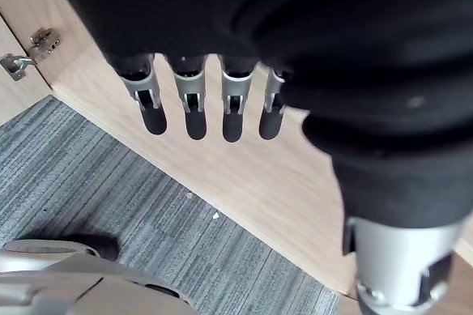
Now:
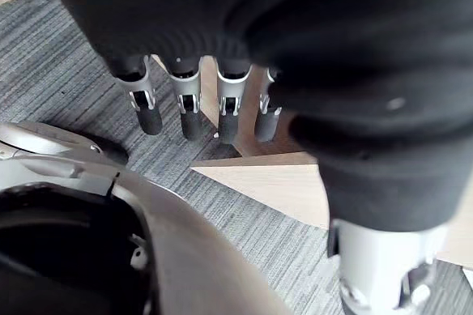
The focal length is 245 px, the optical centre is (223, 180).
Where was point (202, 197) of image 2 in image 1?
[209, 290]
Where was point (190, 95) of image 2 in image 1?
on the gripper
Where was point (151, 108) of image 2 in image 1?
on the gripper
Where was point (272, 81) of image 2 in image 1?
on the gripper
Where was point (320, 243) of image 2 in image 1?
out of view
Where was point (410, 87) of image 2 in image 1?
on the gripper
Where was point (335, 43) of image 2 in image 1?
on the gripper
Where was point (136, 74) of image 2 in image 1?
on the gripper
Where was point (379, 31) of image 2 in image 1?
on the gripper
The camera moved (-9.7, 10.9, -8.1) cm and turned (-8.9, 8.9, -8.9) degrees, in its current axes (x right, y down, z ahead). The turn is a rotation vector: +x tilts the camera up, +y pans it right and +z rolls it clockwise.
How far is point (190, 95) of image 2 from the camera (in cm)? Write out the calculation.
In image 1: it moves with the camera, so can't triangulate
Depth by eye ≈ 14.8 cm
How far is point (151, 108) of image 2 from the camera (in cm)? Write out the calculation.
In image 1: it moves with the camera, so can't triangulate
Depth by eye ≈ 14.2 cm
